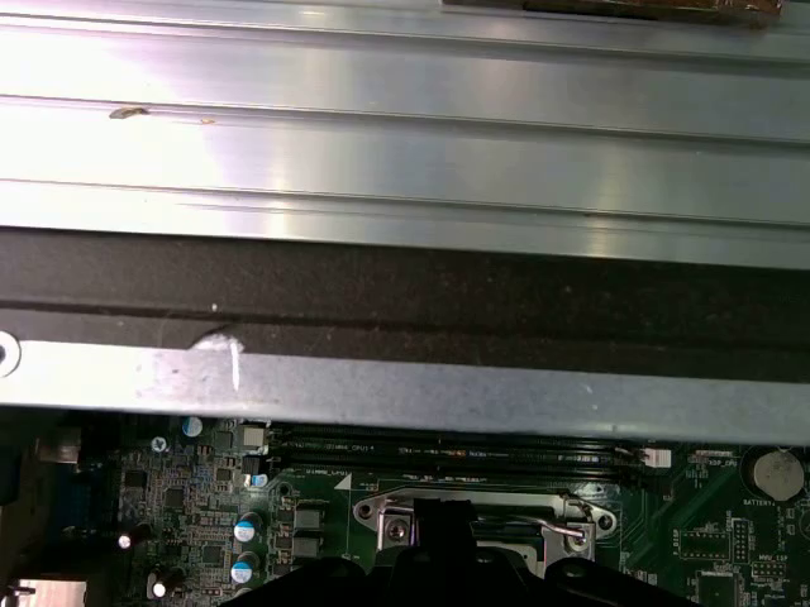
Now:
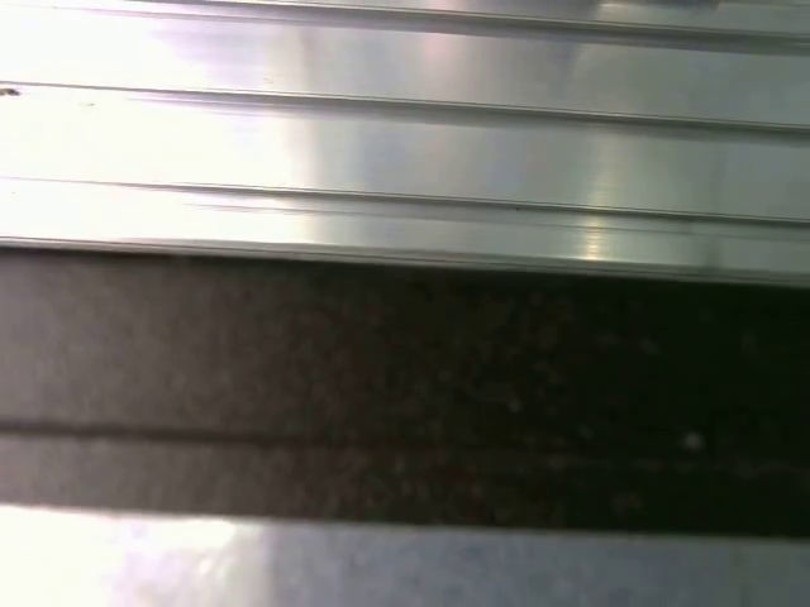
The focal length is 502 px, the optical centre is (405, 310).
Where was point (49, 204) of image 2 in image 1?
[176, 210]
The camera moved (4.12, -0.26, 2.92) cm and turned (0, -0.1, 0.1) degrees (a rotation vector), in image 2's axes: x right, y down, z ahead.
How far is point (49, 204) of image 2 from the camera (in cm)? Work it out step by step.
In image 1: (176, 210)
Lens distortion: small
Corrected for the turn = (176, 210) rotated by (0, 0.1, -0.1) degrees = (177, 210)
Parallax in x = 177 - 49 = 128 px
Pixels from centre = 177 - 405 = -228 px
Depth = (focal length * move right - pixels from centre * move ahead) / parallax = (502 * 4.12 - (-228) * 2.92) / 128 = (2068.24 - (-665.76)) / 128 = 2734 / 128 = 21.4 cm
